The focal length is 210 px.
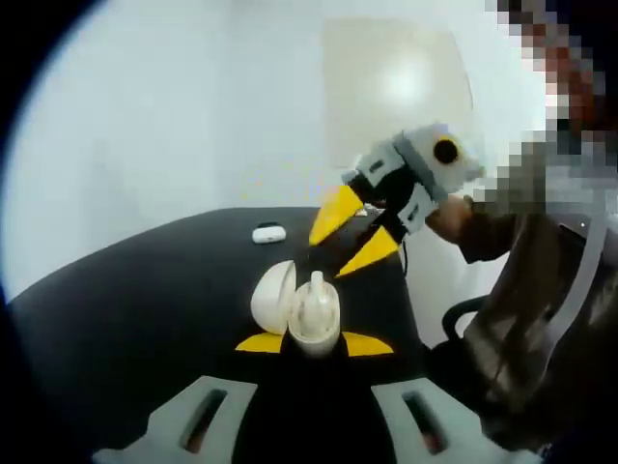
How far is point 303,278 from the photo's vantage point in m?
0.213

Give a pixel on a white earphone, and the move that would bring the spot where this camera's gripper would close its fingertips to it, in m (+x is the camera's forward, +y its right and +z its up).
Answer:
(316, 282), offset (-0.020, 0.003, 0.027)

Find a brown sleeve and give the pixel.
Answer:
(502, 232)

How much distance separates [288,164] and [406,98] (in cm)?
52.7

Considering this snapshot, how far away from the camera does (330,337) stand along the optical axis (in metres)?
0.094

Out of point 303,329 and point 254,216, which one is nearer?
point 303,329

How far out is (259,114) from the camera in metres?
0.710

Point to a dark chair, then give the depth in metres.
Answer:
(460, 311), 0.374 metres

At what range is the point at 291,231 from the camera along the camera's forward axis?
0.415 meters

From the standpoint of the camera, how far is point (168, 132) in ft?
1.690

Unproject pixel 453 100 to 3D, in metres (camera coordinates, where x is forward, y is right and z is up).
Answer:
(0.513, 0.527, 0.522)

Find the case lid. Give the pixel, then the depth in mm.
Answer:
[273, 295], 99 mm

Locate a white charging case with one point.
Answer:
(315,324)

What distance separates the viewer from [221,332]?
13.1cm

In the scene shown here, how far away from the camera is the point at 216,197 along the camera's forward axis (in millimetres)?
850

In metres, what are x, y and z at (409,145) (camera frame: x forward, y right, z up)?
(0.153, 0.083, 0.080)

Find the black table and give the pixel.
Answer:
(126, 300)

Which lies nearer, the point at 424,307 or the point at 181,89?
the point at 181,89

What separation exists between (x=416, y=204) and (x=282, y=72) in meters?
0.824

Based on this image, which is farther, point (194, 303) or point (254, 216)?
point (254, 216)

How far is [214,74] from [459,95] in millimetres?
1041

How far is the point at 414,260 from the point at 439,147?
677mm

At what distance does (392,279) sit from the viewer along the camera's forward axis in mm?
211
